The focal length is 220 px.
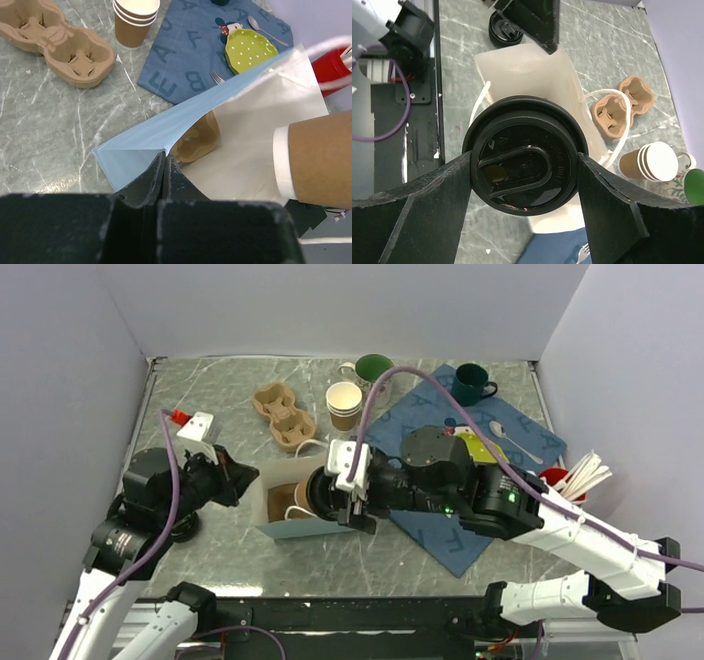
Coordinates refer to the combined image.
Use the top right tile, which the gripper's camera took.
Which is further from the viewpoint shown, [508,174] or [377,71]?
[377,71]

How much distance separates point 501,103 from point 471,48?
0.470 meters

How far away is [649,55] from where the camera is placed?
0.733 metres

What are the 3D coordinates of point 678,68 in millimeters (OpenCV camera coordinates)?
(479, -204, 700)

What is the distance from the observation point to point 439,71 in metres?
0.506

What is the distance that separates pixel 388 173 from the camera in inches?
16.52

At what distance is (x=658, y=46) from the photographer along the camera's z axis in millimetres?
760

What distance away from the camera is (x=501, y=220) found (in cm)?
46.3

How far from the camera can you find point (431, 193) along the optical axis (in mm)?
88

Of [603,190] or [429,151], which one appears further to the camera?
[429,151]

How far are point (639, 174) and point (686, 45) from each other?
1.533 feet

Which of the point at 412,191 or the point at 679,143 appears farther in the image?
the point at 679,143

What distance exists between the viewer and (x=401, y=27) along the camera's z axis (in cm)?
35.4

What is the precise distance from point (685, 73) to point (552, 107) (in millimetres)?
741

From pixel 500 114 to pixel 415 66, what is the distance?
39.9 centimetres

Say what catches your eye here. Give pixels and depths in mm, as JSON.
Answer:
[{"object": "loose black lid", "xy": [507, 30], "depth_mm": 548}, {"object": "takeout coffee", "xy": [525, 156], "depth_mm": 138}]

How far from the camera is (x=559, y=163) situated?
0.454 ft

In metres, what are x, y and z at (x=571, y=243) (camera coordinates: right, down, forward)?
(0.089, 0.256, 0.487)
